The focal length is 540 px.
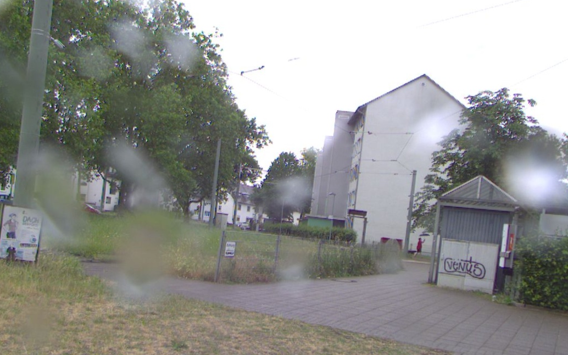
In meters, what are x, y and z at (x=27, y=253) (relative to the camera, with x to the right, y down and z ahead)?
(-4.36, 1.22, 8.93)

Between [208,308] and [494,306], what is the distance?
7.13m

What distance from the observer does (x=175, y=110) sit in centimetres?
3408

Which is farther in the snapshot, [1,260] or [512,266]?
[512,266]

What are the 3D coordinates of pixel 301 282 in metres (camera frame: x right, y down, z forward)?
(0.43, 2.60, 13.73)

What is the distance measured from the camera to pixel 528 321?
10537 millimetres

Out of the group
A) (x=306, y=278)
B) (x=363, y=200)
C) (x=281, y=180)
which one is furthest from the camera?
(x=281, y=180)

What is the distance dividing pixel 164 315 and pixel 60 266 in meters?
3.10

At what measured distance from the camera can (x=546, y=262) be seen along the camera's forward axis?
12342 mm

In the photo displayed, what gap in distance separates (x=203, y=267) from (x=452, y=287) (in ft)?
25.7

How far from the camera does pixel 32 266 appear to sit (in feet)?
29.2

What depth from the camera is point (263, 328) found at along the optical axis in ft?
23.7

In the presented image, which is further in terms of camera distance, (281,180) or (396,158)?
(281,180)

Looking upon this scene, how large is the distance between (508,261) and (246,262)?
6.41 meters

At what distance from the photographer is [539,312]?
12.0 metres

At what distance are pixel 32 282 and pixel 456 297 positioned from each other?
980 centimetres

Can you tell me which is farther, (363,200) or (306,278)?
(363,200)

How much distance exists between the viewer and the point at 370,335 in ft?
25.2

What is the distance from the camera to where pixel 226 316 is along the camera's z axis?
7857mm

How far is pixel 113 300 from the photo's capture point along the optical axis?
26.1ft

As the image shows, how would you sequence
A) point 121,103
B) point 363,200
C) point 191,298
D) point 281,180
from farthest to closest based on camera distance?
point 281,180 → point 363,200 → point 121,103 → point 191,298

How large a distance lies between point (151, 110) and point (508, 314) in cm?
3176

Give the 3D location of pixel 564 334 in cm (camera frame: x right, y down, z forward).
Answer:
(486, 263, 943)
